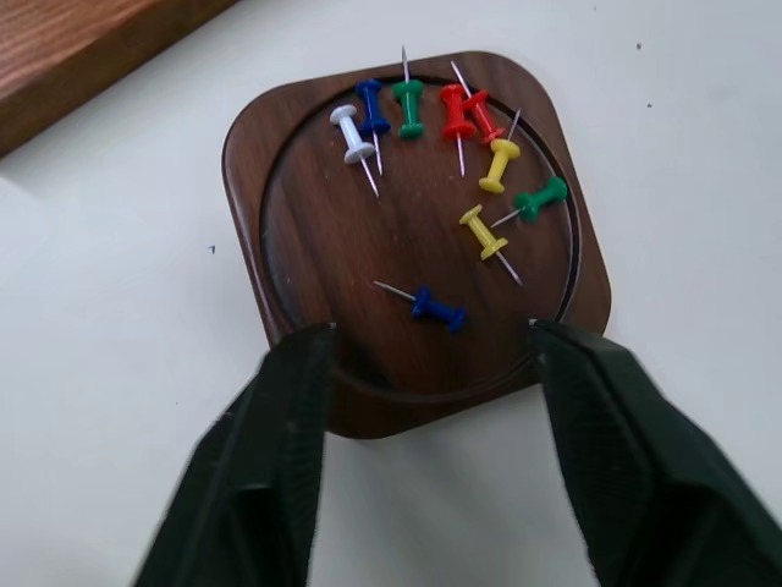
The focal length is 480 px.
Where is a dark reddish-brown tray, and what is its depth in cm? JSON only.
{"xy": [319, 237], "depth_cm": 12.3}
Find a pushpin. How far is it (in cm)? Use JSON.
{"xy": [424, 306], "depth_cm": 12.3}
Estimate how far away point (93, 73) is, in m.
0.12
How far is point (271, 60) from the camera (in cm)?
13.8
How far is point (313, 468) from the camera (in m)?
0.08
